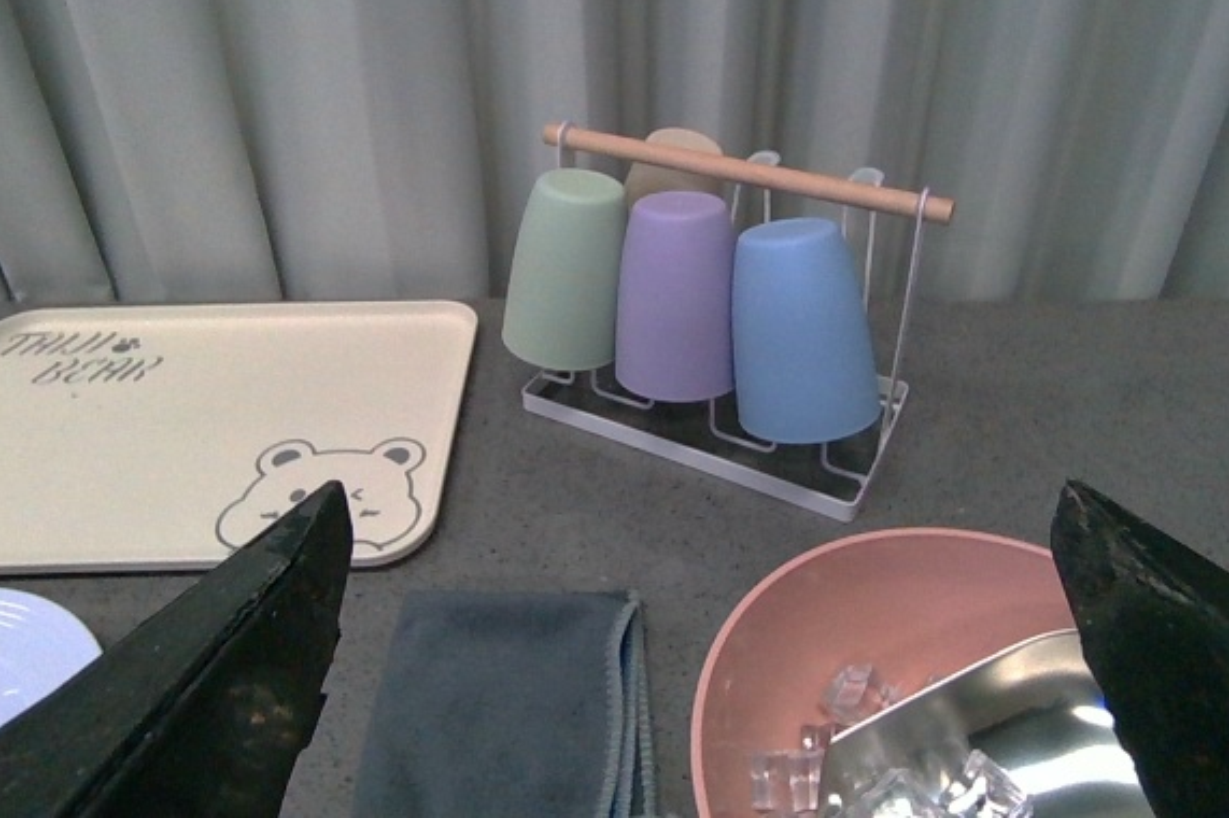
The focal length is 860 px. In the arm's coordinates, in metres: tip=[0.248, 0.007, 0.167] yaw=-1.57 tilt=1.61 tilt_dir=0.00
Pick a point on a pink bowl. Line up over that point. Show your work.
Pink bowl: at (872, 644)
Spot straight below the gripper: below the image
Gap right in the image ≈ 0.091 m
Gap up in the image ≈ 0.168 m
Image right, in the arm's axes = (cos(yaw), sin(yaw)) = (cos(-1.57), sin(-1.57)) = (0.001, -1.000)
Image up, in the arm's axes = (-sin(yaw), cos(yaw)) = (1.000, 0.001)
Move = gap right · image right + gap up · image up = 0.091 · (0.001, -1.000) + 0.168 · (1.000, 0.001) = (0.168, -0.091) m
New position = tip + move = (0.248, 0.007) + (0.168, -0.091) = (0.416, -0.084) m
Distance to move = √(0.168² + (-0.091)²) = 0.191 m
Lined up before moving (within 0.02 m)? 0.191 ≥ 0.02, so no
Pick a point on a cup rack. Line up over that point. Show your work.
Cup rack: at (739, 468)
Spot straight below the gripper: below the image
Gap right in the image ≈ 0.058 m
Gap up in the image ≈ 0.331 m
Image right, in the arm's axes = (cos(yaw), sin(yaw)) = (cos(-1.57), sin(-1.57)) = (0.001, -1.000)
Image up, in the arm's axes = (-sin(yaw), cos(yaw)) = (1.000, 0.001)
Move = gap right · image right + gap up · image up = 0.058 · (0.001, -1.000) + 0.331 · (1.000, 0.001) = (0.331, -0.058) m
New position = tip + move = (0.248, 0.007) + (0.331, -0.058) = (0.579, -0.051) m
Distance to move = √(0.331² + (-0.058)²) = 0.336 m
Lined up before moving (within 0.02 m)? 0.336 ≥ 0.02, so no
